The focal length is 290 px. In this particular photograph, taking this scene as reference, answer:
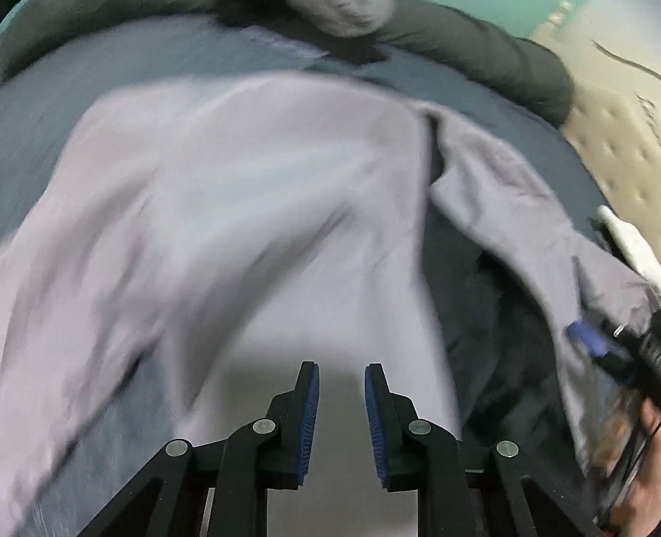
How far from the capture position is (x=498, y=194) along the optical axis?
0.323 m

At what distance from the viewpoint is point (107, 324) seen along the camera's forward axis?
121 millimetres

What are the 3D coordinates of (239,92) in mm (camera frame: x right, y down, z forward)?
(-63, -121, 163)

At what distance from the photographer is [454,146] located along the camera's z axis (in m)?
0.327

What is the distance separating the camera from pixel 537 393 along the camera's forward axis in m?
0.165

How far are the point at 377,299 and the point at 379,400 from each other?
0.099 meters

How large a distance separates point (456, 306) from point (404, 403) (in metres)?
0.172

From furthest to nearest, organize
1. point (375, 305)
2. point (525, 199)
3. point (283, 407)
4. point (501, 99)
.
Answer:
point (501, 99), point (525, 199), point (375, 305), point (283, 407)

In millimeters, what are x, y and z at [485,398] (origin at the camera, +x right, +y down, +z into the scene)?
(123, 102, 188)

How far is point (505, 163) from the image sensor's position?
1.081 ft

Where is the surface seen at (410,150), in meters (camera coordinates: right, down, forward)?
(0.068, -0.103, 0.227)

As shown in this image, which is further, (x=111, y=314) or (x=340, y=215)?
(x=340, y=215)

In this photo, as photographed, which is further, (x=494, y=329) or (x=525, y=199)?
(x=525, y=199)

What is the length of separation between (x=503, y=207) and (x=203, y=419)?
0.381m

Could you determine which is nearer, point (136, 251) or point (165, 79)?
point (136, 251)

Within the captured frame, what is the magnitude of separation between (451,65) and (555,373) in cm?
77.8

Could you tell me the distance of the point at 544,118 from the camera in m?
0.689

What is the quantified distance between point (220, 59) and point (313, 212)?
355mm

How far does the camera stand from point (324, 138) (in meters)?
0.199

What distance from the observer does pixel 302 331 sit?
0.162 m

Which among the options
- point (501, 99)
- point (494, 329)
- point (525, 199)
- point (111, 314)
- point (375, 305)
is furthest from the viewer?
point (501, 99)

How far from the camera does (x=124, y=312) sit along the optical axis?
0.125 m

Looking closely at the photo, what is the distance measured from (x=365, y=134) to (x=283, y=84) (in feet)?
0.251
